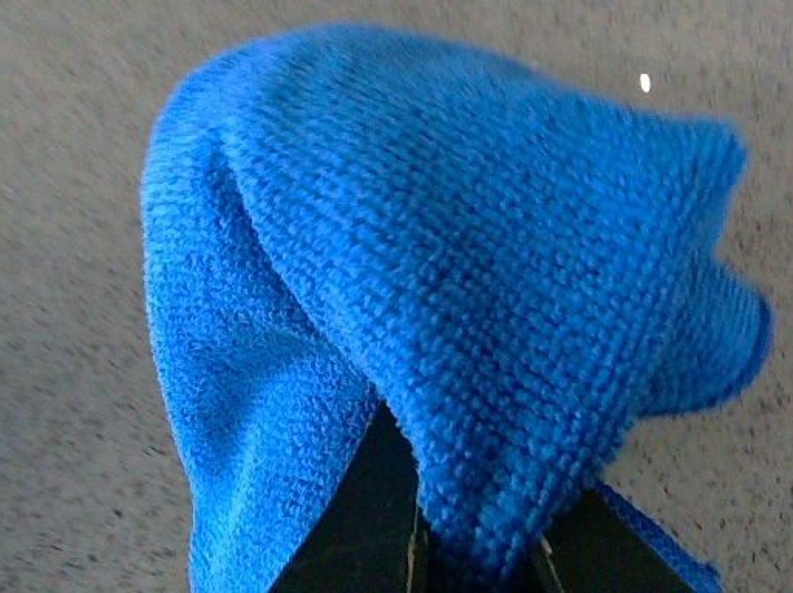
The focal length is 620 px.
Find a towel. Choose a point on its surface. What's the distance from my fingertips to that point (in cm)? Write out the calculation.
Where the fingertips would meet: pixel (424, 368), depth ≈ 10.0 cm
Towel: pixel (398, 218), depth ≈ 7.2 cm
Forward = object depth - fingertip depth = 7.2 - 10.0 = -2.8 cm
Right of the fingertips ≈ -0.5 cm
Down from the fingertips ≈ -2.4 cm
Straight-line distance = √(forward² + right² + down²) = √((-2.8)² + (-0.5)² + (-2.4)²) = 3.7 cm
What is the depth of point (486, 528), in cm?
6.3
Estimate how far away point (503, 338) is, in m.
0.07
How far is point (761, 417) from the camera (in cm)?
21.6
